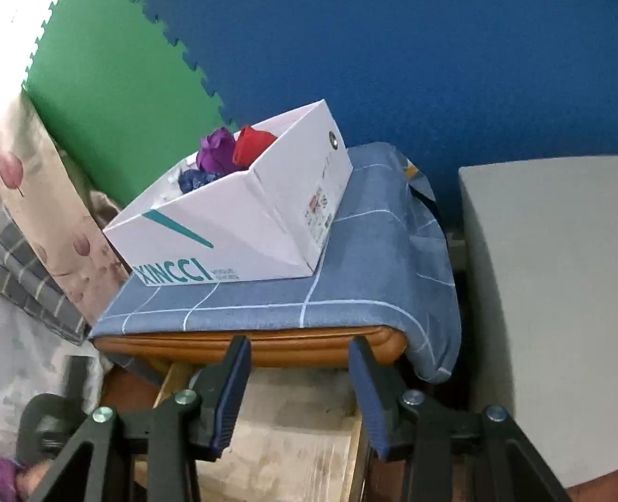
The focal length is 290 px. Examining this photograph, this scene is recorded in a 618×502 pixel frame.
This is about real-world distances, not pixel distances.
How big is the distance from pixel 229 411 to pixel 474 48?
0.541m

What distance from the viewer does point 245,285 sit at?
0.289 metres

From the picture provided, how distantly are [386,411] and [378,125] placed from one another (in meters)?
0.499

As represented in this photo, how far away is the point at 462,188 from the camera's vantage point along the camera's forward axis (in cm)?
35.7

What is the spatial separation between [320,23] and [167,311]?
1.608 feet

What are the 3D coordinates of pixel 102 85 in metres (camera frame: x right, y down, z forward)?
(-0.527, -0.440, 0.508)

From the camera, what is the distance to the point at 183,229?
0.865 ft

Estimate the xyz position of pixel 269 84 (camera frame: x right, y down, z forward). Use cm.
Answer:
(-7.2, -31.6, 47.6)

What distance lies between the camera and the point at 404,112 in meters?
0.445

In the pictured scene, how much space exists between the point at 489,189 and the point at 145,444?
0.393 m

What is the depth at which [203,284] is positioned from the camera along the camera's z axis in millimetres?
327

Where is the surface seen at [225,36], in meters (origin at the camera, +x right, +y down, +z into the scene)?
(-0.150, -0.405, 0.411)

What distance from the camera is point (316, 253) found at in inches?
10.63

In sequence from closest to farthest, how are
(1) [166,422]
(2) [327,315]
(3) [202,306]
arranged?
(1) [166,422] → (2) [327,315] → (3) [202,306]

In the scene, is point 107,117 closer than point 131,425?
No

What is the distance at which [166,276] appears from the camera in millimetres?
349

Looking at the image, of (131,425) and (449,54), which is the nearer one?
(131,425)

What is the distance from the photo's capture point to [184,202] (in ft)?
0.778

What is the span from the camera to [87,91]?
0.518m

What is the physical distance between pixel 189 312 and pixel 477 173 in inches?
15.78

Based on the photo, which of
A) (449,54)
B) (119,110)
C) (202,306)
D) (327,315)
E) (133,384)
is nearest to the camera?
(327,315)

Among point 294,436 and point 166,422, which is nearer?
point 166,422

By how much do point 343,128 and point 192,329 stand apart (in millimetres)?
431
